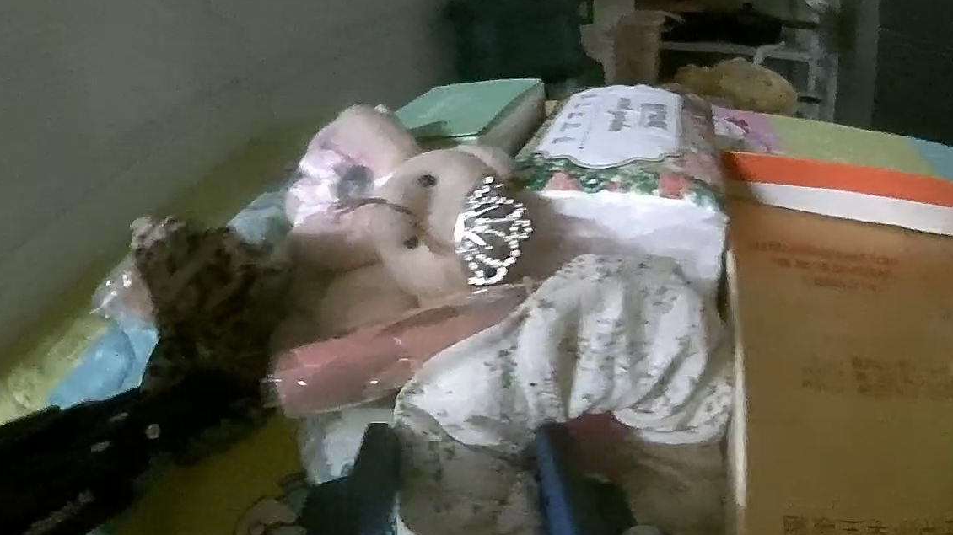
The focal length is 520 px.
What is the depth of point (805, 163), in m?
0.21
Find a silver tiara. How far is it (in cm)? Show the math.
Position in the image: (493, 224)
Edges: (468, 273), (510, 196)
Apparent size = sqrt((510 - 468)**2 + (273 - 196)**2) = 88 px
Actual size ~ 2.5 cm
Distance = focal length * actual size / apparent size = 520 * 2.5 / 88 = 14.8 cm
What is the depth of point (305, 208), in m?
0.19
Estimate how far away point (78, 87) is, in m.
0.31
